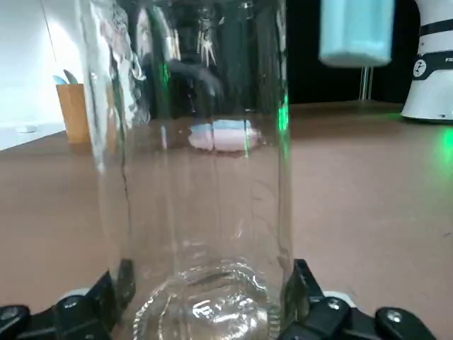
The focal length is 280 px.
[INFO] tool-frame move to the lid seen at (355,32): right: 5 inches / up: 7 inches / forward: 5 inches
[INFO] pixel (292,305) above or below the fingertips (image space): below
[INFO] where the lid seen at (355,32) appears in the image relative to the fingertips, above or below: above
